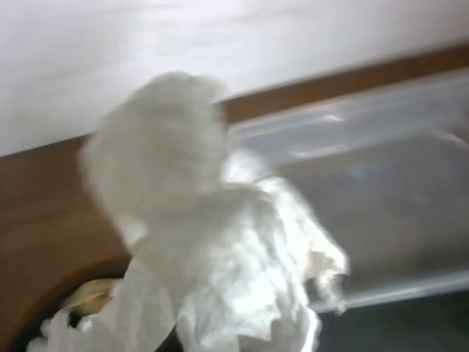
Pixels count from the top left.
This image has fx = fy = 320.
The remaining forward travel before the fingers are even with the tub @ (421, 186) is 0.26 m.
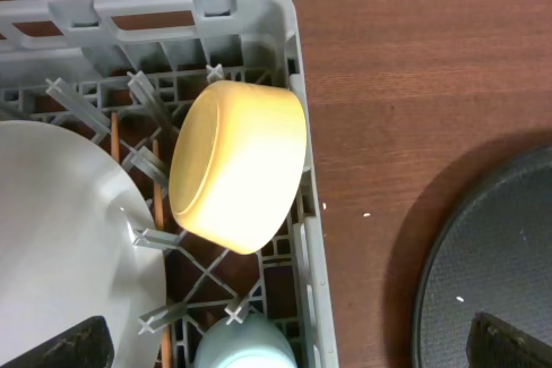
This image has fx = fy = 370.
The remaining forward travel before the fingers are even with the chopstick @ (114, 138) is 0.24 m.
